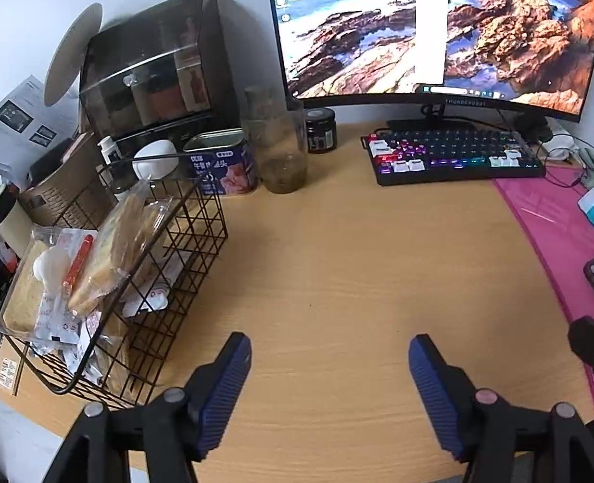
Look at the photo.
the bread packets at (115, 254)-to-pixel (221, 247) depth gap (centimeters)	16.4
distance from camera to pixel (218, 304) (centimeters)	31.1
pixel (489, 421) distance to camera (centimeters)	5.4
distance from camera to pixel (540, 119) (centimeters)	41.3
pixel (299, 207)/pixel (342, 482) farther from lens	pixel (299, 207)
